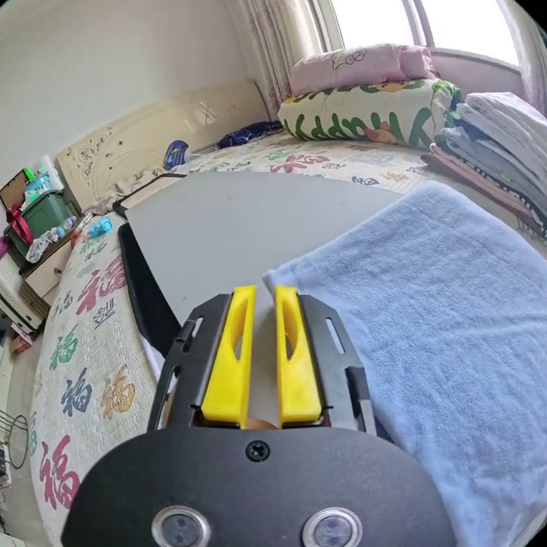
[INFO] direct distance the surface at <177, 199>–the surface at <188, 102>: 189.1 cm
[INFO] distance camera to the surface at <177, 199>: 87.0 cm
[INFO] distance camera to the surface at <175, 324>: 30.7 cm
[INFO] more remote of the surface at <128, 215> and the surface at <165, 296>: the surface at <128, 215>
[INFO] range to the surface at <321, 193>: 53.9 cm
[INFO] point-to-point distance the surface at <128, 215>–the surface at <321, 193>: 102.2 cm
[INFO] farther of the surface at <188, 102> and the surface at <273, 190>: the surface at <188, 102>
